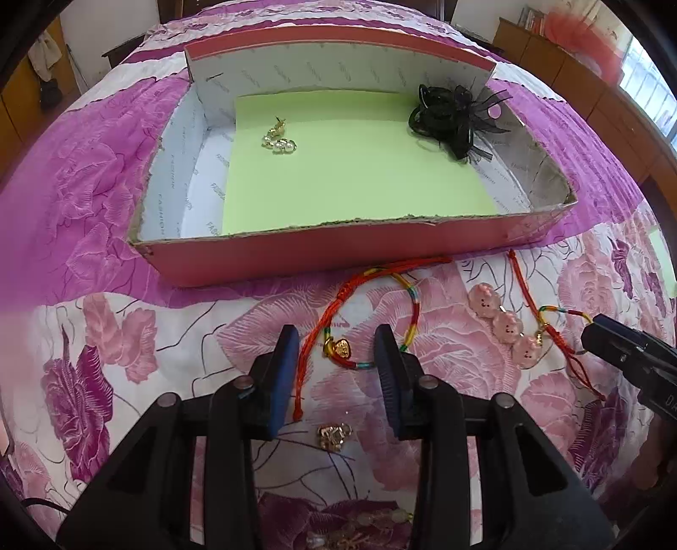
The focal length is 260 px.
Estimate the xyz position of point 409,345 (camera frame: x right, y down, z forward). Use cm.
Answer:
(3.8, 3.8, 12.3)

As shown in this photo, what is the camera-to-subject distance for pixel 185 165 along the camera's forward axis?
0.151 meters

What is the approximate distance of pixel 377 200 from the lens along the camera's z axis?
6.32 inches

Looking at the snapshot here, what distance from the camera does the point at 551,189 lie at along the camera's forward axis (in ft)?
0.490

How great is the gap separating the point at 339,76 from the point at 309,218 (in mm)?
138

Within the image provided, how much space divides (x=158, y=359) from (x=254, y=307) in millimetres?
59

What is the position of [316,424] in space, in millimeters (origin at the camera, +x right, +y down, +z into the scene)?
(-8, 70, 103)

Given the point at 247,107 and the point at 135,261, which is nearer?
the point at 135,261

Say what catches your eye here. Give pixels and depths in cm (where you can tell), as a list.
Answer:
- small gold trinket (334, 436): 10.0 cm
- shallow red cardboard box (296, 258): 11.3 cm
- bed (85, 339)
- gold charm (339, 349): 11.9 cm

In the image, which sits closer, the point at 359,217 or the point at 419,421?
the point at 419,421

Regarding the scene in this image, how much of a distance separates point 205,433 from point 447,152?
0.803 ft

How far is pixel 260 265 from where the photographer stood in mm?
113

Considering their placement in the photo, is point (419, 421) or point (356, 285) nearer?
point (419, 421)

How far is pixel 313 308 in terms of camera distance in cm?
12.7

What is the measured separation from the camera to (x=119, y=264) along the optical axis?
0.123m

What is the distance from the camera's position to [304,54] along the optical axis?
150 millimetres

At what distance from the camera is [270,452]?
0.094 m

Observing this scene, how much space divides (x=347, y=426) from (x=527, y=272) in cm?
15.5
